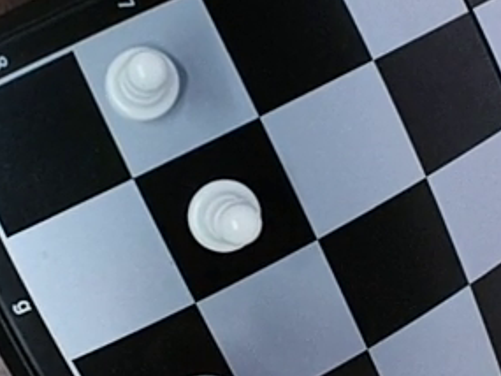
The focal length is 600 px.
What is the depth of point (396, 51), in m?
0.140
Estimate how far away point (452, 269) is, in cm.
13.8
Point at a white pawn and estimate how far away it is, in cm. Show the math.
Pixel: (224, 213)
Edge pixels: (188, 216), (261, 216)
Size in the image = 261 − 188 = 73 px
Actual size ≈ 1.6 cm
Depth = focal length × actual size / size in the image = 600 × 1.6 / 73 = 13.2 cm
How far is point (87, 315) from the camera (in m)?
0.126
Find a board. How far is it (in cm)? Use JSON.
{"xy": [482, 303], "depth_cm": 13.8}
